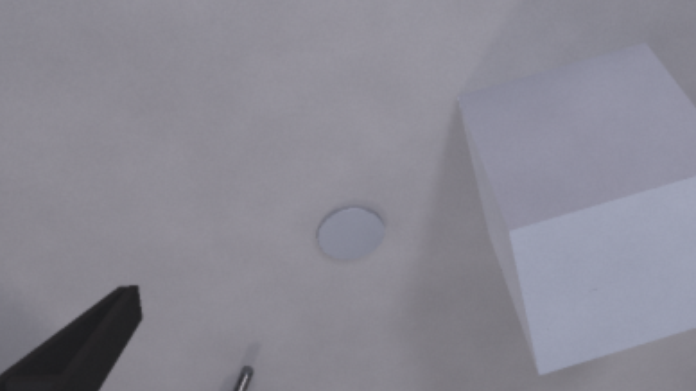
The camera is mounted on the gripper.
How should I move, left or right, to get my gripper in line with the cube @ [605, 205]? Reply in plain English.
Relative to my fingers, the cube @ [605, 205] is on my right.
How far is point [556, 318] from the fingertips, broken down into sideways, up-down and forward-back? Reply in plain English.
The TCP reaches point [556, 318] after a tool-frame translation of 2.7 cm to the right, 3.3 cm down and 4.8 cm forward.
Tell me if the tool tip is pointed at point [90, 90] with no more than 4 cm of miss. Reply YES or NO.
NO
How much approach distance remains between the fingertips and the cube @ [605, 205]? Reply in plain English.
Measured along the approach axis, the fingertips are short of the cube @ [605, 205] by 3.9 cm.
